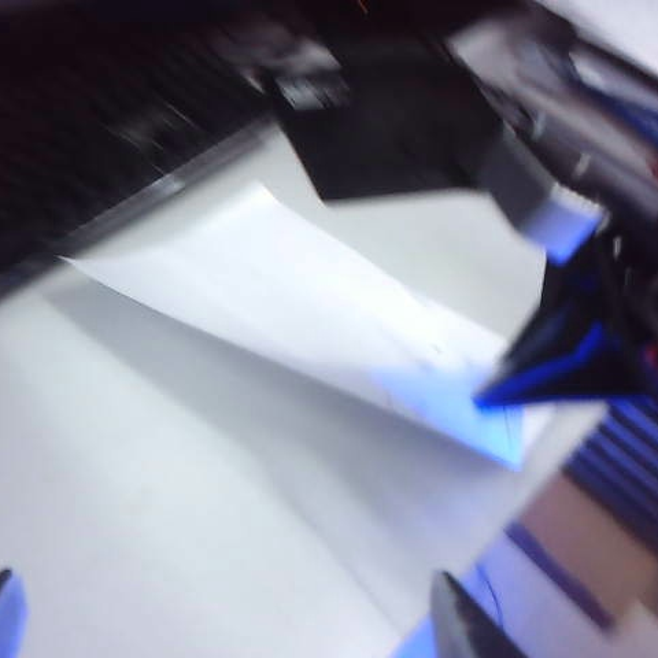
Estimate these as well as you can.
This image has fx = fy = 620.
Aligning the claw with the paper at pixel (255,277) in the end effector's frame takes 17 mm left and 117 mm down.
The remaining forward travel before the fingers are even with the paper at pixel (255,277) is 374 mm.
